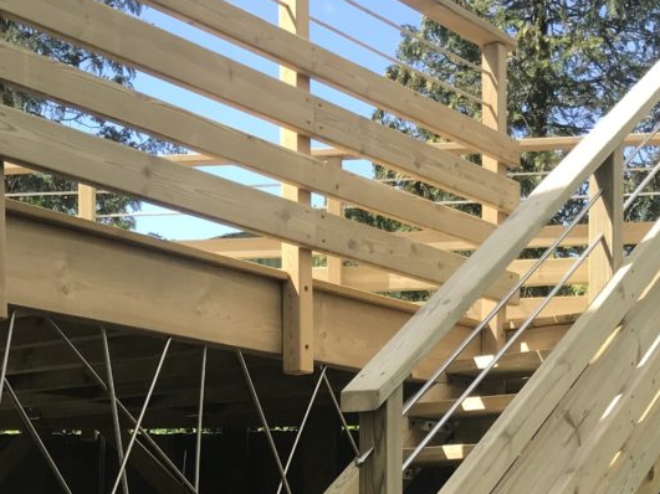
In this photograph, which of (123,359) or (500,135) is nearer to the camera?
(123,359)

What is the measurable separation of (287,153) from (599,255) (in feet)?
3.26

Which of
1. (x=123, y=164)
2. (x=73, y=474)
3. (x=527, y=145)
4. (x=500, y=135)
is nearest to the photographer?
(x=123, y=164)

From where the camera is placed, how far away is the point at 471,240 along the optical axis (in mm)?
5230

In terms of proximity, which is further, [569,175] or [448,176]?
[448,176]

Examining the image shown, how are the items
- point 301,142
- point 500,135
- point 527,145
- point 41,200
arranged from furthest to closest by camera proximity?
point 41,200 → point 527,145 → point 500,135 → point 301,142

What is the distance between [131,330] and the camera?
375 centimetres

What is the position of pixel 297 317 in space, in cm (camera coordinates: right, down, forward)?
(-10, 22, 432)

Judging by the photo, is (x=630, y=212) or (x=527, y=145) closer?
(x=527, y=145)

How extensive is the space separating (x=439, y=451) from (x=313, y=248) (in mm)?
745

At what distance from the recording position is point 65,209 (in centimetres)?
1551

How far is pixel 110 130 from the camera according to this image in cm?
1661

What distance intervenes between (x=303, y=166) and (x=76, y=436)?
4.92 meters

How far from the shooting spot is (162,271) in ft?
12.5

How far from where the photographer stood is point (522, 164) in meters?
15.1

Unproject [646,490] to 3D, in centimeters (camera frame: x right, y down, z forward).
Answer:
(98, 76, 431)

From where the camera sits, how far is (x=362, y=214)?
49.4ft

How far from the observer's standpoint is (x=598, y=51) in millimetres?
15537

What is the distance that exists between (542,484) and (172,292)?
3.74ft

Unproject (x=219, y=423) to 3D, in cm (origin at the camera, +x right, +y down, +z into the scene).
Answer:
(-67, 107, 830)

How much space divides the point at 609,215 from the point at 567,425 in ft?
2.20

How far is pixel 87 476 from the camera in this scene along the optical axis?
27.8ft

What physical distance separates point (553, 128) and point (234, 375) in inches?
450
